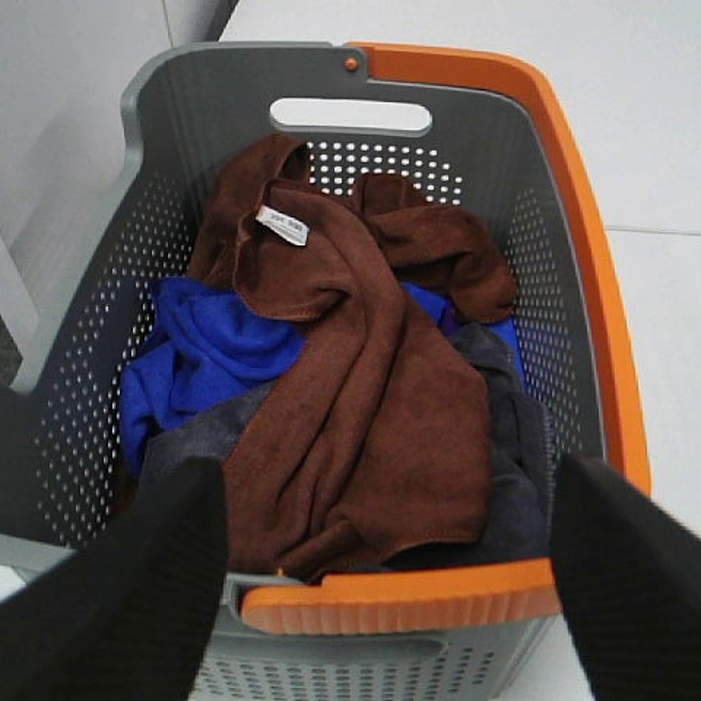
In the pointing direction, the distance still to close between the jaws and the brown towel located at <362, 396> is 0.250 metres.
In the left-right direction, the grey basket located at <114, 292> is displaced from the claw by 0.154 metres to the left.
For alignment with the dark grey cloth located at <514, 440>, the direction of travel is right.
The blue cloth located at <208, 352> has a depth from the camera of 0.433 metres.
Centering the tool tip on the blue cloth located at <208, 352> calls for a sideways translation of 0.103 metres to the left.
